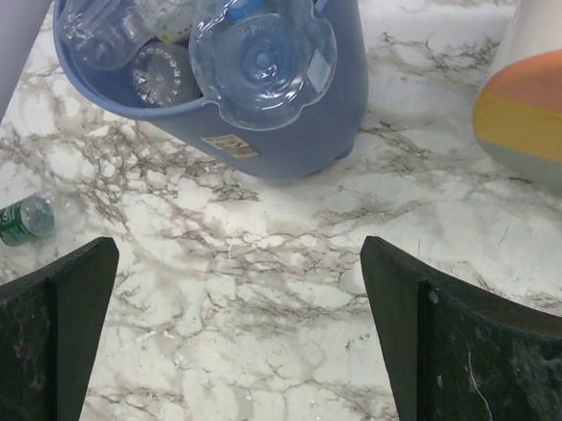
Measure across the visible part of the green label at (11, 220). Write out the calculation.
Real size ≈ 5.8 cm
Opposite edges: (6, 207), (21, 244)
Size in the image = √((21 − 6)² + (244 − 207)²) = 40 px
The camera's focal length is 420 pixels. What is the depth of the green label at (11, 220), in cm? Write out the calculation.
Depth = focal length × real size ÷ size in the image = 420 × 5.8 ÷ 40 = 60.9 cm
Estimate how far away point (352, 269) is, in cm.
47.2
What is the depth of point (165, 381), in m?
0.52
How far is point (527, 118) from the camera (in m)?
0.30
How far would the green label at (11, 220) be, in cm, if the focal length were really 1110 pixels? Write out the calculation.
Depth = focal length × real size ÷ size in the image = 1110 × 5.8 ÷ 40 = 160.9 cm
